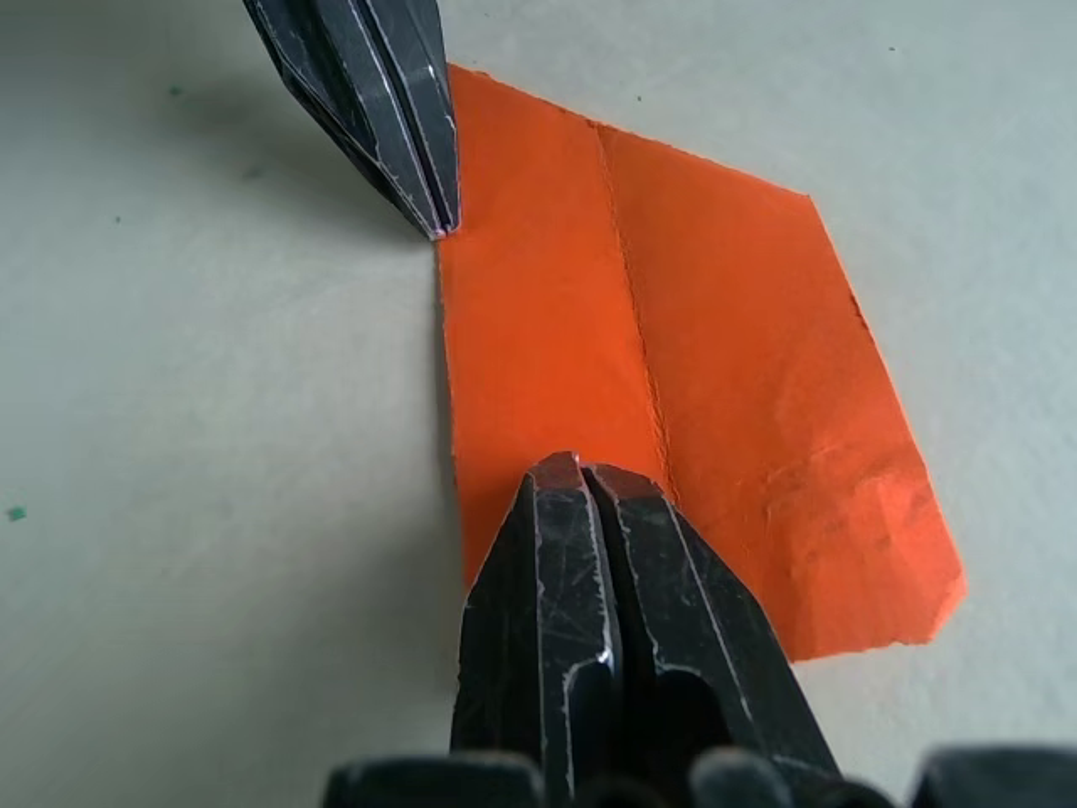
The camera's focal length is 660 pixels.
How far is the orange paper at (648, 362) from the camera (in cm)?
12.4
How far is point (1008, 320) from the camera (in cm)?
12.9
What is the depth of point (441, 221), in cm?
13.6
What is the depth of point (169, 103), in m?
0.156
